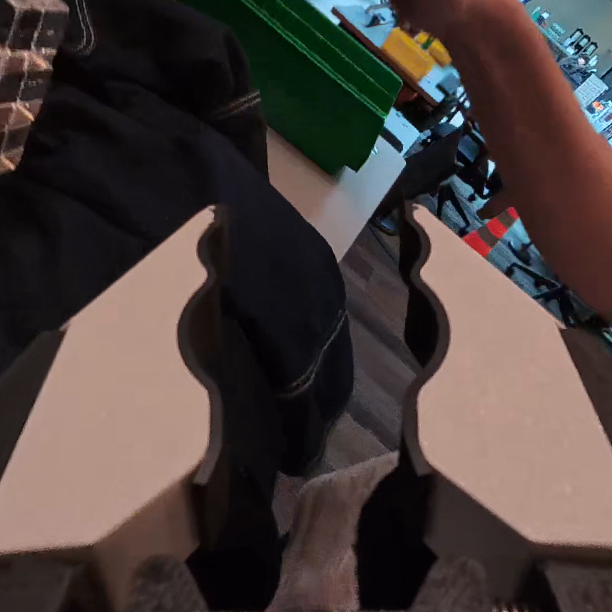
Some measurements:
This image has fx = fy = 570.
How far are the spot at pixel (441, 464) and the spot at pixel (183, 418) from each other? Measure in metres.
0.034 metres.

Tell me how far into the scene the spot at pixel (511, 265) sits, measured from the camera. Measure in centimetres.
416.7 centimetres.

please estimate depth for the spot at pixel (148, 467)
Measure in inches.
2.9 inches.

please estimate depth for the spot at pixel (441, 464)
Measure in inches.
2.9 inches.

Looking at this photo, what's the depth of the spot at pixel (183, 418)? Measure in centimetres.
7.9 centimetres.

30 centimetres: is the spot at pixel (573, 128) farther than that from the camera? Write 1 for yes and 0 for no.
1

